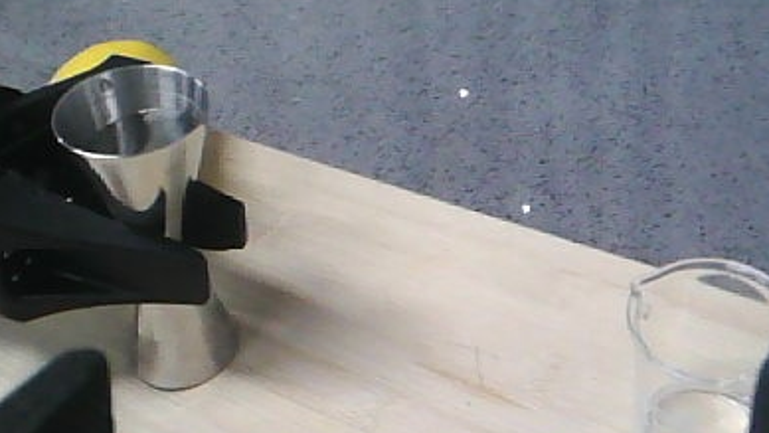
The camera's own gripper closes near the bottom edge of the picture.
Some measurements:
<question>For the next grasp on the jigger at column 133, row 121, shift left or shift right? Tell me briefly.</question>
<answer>It's left for the jigger at column 133, row 121.</answer>
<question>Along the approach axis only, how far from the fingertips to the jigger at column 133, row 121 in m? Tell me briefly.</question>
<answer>Approximately 0.201 m.</answer>
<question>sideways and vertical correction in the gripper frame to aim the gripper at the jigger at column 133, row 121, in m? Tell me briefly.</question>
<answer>Go 0.099 m left and 0.031 m down.</answer>
